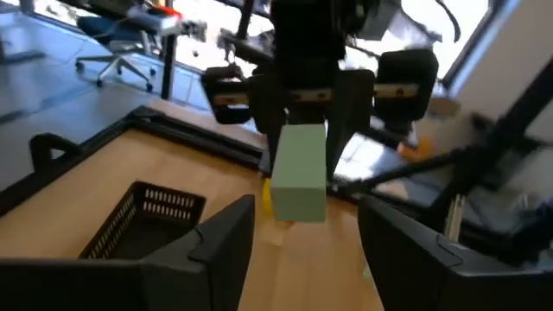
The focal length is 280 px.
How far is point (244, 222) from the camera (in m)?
0.084
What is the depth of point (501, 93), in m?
2.632
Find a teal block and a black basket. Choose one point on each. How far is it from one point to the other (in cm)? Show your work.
Teal block: at (298, 180), depth ≈ 13.4 cm
Black basket: at (154, 216), depth ≈ 45.2 cm
Gap across the image ≈ 22.8 cm
Depth gap = 45.2 - 13.4 = 31.8 cm
Straight-line distance = sqrt(gap across the image^2 + depth gap^2) = sqrt(22.8^2 + 31.8^2) = 39.1 cm
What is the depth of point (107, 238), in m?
0.363
